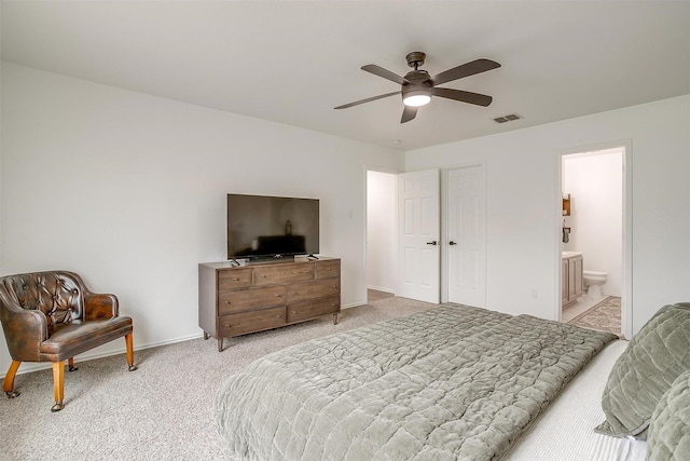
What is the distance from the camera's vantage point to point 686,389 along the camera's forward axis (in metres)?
0.76

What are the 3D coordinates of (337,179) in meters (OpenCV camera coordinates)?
(-0.10, -0.76, 5.03)

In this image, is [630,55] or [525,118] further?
[525,118]

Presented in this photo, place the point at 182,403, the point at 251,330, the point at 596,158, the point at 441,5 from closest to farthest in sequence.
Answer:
the point at 441,5
the point at 182,403
the point at 251,330
the point at 596,158

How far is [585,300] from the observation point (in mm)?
5820

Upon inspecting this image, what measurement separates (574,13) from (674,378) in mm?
2115

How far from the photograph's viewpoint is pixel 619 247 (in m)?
6.04

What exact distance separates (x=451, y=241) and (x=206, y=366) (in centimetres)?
395

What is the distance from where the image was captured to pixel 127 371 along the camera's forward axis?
2867mm

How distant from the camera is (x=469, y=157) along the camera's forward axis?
16.8 ft

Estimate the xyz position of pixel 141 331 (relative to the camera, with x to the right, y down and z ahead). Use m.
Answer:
(-2.07, 1.03, 3.43)

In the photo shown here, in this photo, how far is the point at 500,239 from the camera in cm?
481

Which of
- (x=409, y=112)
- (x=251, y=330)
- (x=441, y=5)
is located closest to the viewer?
(x=441, y=5)

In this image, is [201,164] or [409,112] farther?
[201,164]

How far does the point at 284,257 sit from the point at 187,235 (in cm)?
113

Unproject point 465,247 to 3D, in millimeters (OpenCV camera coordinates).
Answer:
(1885, 271, 5270)

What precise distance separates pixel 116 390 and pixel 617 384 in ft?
10.1

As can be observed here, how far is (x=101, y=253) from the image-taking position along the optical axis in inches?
126

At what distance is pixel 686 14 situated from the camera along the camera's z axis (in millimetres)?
2062

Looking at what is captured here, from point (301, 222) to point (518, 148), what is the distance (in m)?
3.13

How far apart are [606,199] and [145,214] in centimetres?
740

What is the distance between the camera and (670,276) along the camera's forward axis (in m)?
3.51
